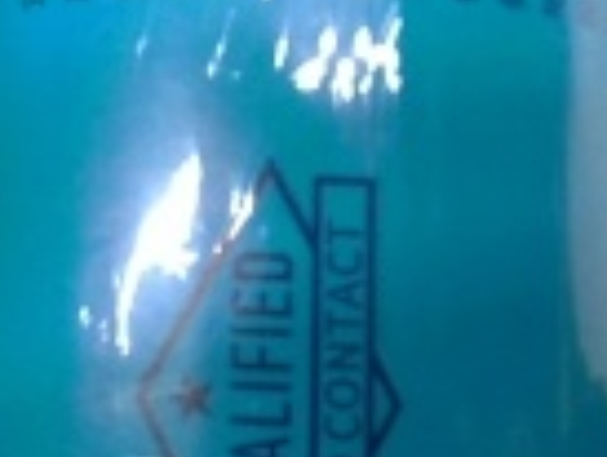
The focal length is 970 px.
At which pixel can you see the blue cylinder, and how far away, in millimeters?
(307, 210), 59 millimeters

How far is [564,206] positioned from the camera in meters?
0.064

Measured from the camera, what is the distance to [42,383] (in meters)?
0.061

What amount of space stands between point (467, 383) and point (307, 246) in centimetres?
1.3

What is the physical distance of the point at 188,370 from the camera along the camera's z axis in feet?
0.195

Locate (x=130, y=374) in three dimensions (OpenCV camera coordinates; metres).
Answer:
(-0.011, 0.009, 0.060)

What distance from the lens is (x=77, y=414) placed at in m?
0.061

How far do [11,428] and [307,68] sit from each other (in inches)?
1.19

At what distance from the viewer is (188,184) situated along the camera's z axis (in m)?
0.060

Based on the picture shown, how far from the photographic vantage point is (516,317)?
6.3cm

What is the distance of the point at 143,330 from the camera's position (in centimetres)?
6.0

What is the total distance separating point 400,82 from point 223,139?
0.037 feet

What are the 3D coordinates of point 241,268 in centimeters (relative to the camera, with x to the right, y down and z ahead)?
(-0.4, 0.2, 5.9)

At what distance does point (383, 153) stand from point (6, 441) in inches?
1.21

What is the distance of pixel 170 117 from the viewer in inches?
2.35
